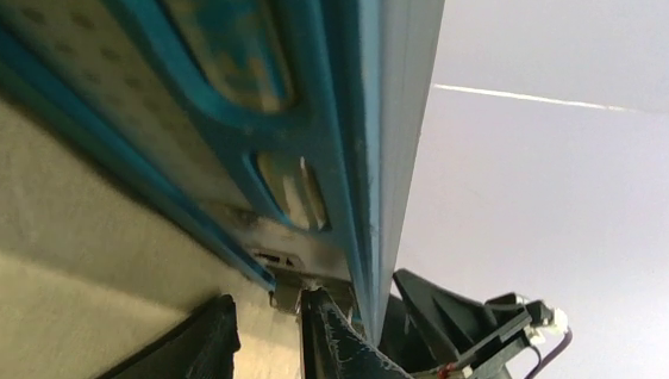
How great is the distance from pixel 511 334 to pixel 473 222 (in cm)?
30.6

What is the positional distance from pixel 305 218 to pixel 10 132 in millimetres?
40

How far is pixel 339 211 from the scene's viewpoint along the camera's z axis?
0.228 ft

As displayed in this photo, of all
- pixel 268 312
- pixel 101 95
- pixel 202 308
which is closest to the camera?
pixel 101 95

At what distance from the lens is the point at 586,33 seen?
0.620 metres

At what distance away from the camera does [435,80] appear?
2.563 feet

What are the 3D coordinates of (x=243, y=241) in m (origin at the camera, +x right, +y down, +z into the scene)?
(-0.022, 0.012, 0.121)

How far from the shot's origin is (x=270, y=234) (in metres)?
0.108

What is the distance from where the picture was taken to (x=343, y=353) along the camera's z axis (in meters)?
0.098

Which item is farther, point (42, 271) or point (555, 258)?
point (555, 258)

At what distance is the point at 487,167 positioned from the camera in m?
0.744

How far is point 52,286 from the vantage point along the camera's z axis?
0.071m

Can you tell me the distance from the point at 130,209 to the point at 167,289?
27 mm

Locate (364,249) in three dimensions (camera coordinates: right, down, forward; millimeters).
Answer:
(5, 10, 88)

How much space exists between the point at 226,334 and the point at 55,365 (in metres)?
0.046

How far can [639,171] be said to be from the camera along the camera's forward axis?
71.5cm

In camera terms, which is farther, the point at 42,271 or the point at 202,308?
the point at 202,308

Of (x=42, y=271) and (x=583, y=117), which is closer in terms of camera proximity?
(x=42, y=271)

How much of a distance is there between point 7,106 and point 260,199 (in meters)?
0.033

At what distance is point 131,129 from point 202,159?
11 millimetres

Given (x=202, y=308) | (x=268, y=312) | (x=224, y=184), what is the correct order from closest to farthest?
(x=224, y=184)
(x=202, y=308)
(x=268, y=312)

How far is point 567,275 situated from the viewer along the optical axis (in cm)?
67.1

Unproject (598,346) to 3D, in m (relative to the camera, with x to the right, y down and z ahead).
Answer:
(0.322, 0.192, 0.635)
